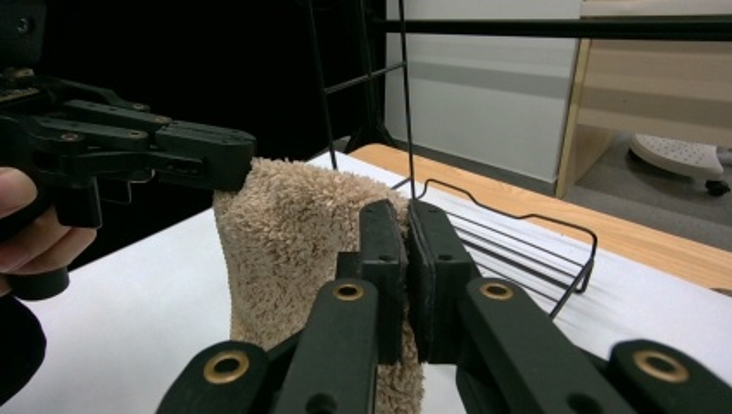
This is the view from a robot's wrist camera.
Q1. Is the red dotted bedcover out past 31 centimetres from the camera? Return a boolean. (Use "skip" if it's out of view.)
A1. skip

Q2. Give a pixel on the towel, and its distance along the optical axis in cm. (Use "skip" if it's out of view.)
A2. (294, 250), 16.6 centimetres

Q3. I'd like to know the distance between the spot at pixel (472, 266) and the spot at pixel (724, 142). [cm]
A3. ~144.2 centimetres.

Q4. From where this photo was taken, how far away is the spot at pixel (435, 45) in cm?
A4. ~157.1 centimetres.

